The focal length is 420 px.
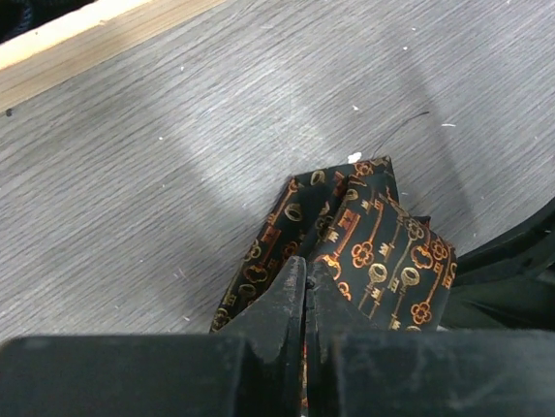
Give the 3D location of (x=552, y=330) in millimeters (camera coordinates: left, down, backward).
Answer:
(-119, 52, -169)

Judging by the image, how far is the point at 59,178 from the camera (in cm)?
18.1

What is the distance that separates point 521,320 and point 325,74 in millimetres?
149

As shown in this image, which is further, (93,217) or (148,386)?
(93,217)

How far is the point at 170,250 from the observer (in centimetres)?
19.8

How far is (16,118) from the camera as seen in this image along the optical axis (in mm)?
175

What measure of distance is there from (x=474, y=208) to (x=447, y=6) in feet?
0.385

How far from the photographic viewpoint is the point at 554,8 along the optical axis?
0.249m

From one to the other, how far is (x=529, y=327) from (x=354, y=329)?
138 mm

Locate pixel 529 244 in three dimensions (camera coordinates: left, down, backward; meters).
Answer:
(-0.115, 0.017, -0.182)

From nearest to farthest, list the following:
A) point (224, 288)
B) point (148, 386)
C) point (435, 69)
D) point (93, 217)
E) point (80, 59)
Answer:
1. point (148, 386)
2. point (80, 59)
3. point (93, 217)
4. point (224, 288)
5. point (435, 69)

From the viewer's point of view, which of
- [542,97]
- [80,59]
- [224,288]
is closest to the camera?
[80,59]

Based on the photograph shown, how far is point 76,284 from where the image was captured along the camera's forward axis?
0.187 m

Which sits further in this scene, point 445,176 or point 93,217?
point 445,176

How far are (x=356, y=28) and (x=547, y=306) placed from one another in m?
0.158

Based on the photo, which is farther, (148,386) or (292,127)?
(292,127)

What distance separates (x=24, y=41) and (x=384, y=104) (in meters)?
0.161

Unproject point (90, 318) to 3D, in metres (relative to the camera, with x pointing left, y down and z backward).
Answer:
(0.082, 0.049, -0.191)

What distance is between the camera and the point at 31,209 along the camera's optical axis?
7.07 inches

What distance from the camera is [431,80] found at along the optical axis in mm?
229

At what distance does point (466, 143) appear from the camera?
0.789ft

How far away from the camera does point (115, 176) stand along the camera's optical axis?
18.8 centimetres

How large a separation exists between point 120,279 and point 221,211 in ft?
0.177
